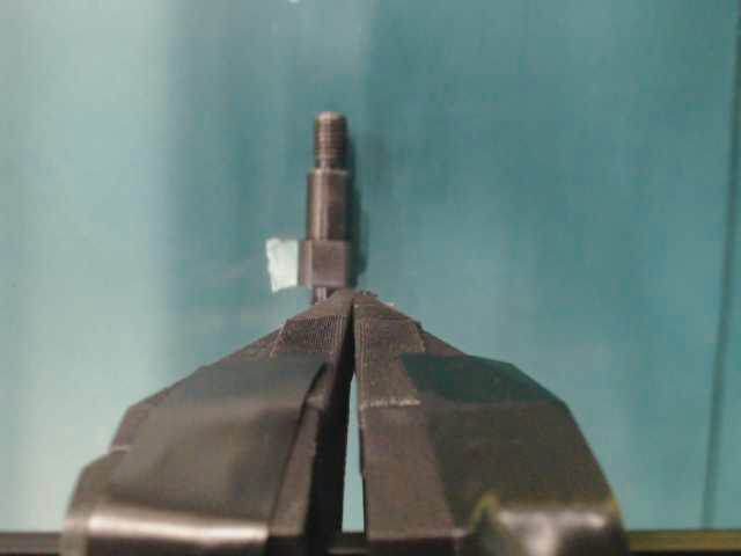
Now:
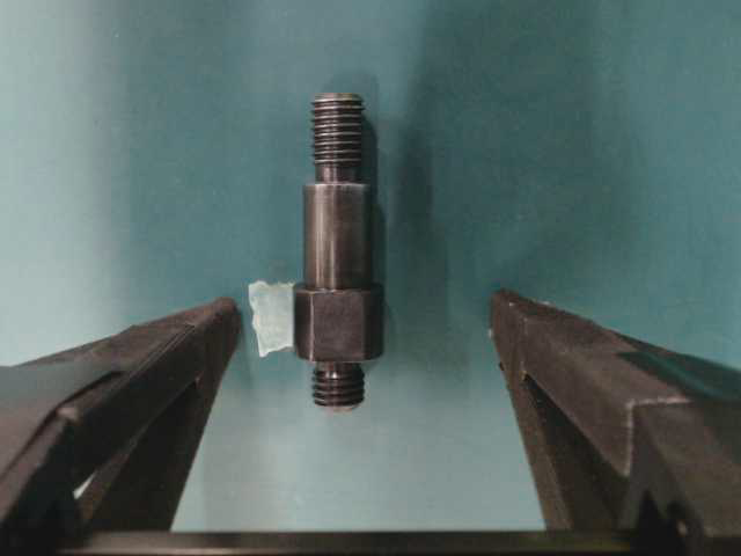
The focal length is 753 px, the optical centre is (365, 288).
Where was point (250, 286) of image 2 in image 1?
[267, 242]
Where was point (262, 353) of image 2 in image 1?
[274, 289]
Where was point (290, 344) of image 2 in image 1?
[294, 280]
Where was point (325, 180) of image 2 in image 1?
[322, 168]
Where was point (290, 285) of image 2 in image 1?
[295, 240]
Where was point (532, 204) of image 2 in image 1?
[459, 190]
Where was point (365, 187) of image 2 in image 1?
[347, 172]
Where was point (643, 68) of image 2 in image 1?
[531, 102]
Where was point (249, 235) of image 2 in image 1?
[268, 206]
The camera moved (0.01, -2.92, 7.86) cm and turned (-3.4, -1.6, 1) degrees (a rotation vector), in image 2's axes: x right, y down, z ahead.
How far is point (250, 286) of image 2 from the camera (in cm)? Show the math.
In image 1: (267, 242)
Lens distortion: small
Corrected for the turn = (267, 242) rotated by (3.4, 1.6, -1) degrees = (287, 199)
Disparity in y = 199 - 286 = -87 px
Pixels from centre = 199 - 288 = -89 px
Depth = (focal length * move down - pixels from centre * move ahead) / disparity = (753 * (-2.92) - (-89) * 7.86) / (-87) = (-2198.76 - (-699.54)) / (-87) = -1499.22 / (-87) = 17.2 cm
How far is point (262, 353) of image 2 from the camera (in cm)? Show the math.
In image 1: (274, 289)
Lens distortion: small
Corrected for the turn = (274, 289) rotated by (3.4, 1.6, -1) degrees = (295, 246)
Disparity in y = 246 - 353 = -107 px
Pixels from centre = 246 - 288 = -42 px
Depth = (focal length * move down - pixels from centre * move ahead) / disparity = (753 * (-2.92) - (-42) * 7.86) / (-107) = (-2198.76 - (-330.12)) / (-107) = -1868.64 / (-107) = 17.5 cm
